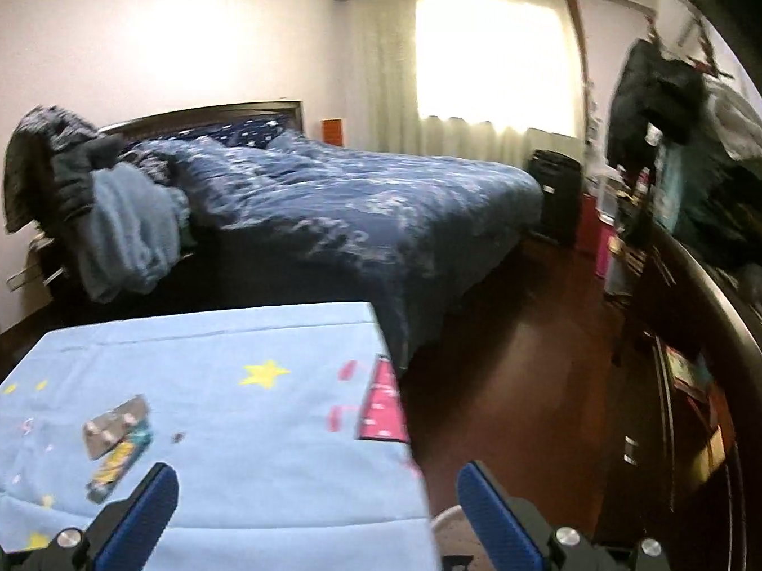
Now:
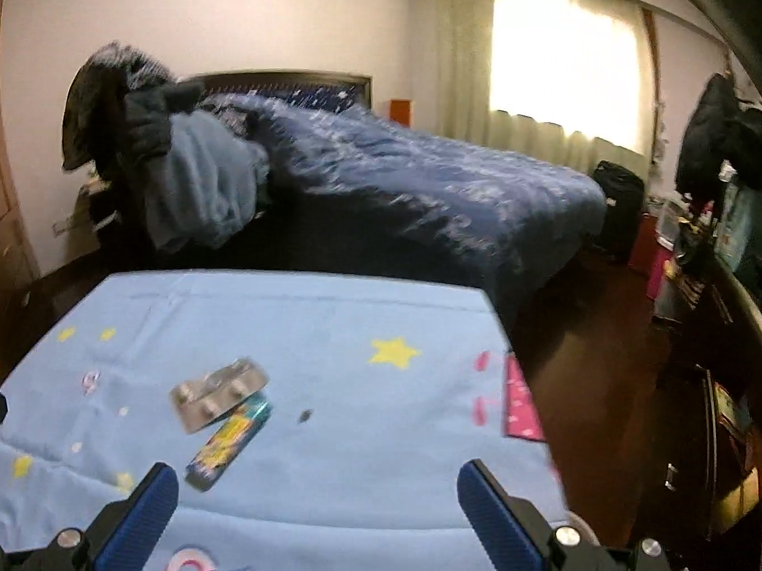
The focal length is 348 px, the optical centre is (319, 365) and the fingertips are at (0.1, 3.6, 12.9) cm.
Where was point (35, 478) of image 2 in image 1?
out of view
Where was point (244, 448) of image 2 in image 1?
[130, 468]
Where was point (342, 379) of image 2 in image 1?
[214, 403]
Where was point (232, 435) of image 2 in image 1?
[119, 457]
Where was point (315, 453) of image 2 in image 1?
[183, 467]
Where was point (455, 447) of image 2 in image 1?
[305, 454]
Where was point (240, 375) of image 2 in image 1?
[131, 409]
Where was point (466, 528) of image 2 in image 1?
[311, 527]
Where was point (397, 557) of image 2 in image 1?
[243, 553]
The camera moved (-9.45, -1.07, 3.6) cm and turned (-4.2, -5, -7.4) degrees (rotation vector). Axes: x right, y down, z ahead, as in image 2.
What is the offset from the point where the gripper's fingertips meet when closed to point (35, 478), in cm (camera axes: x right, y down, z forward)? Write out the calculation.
Match in image 1: out of view, so can't triangulate
Depth ≈ 20.7 cm
Right of the camera ≈ -23.9 cm
Down from the camera ≈ 9.5 cm
From the fingertips = (right, down, depth) - fingertips = (-23.9, 9.5, 20.7) - (0.1, 3.6, 12.9) = (-24.0, 5.9, 7.8) cm
Between the fingers? no
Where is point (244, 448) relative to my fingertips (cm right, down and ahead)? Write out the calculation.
Match in image 1: (130, 468)
Lens distortion: too large to triangulate
Depth ≈ 24.1 cm
Right of the camera ≈ -5.4 cm
Down from the camera ≈ 6.0 cm
From the fingertips = (right, down, depth) - fingertips = (-5.4, 6.0, 24.1) - (0.1, 3.6, 12.9) = (-5.5, 2.4, 11.2) cm
Between the fingers? no
